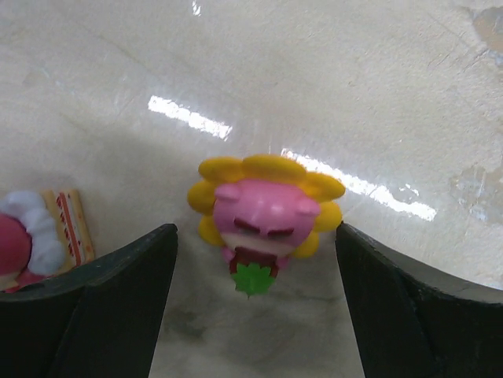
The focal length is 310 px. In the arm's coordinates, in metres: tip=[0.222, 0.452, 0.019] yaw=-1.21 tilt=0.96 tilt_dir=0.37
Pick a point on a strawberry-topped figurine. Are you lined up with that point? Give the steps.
Strawberry-topped figurine: pixel (266, 208)
Going straight down, the gripper lands at: (254, 231)
Offset right in the picture ≈ 0.005 m
Offset up in the picture ≈ 0.010 m
Picture right, in the arm's axes = (cos(yaw), sin(yaw)) = (cos(-1.21), sin(-1.21)) = (0.353, -0.936)
Picture up, in the arm's axes = (-sin(yaw), cos(yaw)) = (0.936, 0.353)
Move = offset right × picture right + offset up × picture up = 0.005 × (0.353, -0.936) + 0.010 × (0.936, 0.353) = (0.011, -0.001) m
Target = tip + move = (0.222, 0.452) + (0.011, -0.001) = (0.233, 0.451) m
Distance to move = √(0.011² + (-0.001)²) = 0.011 m
Lined up (within 0.02 m)? 0.011 < 0.02, so yes
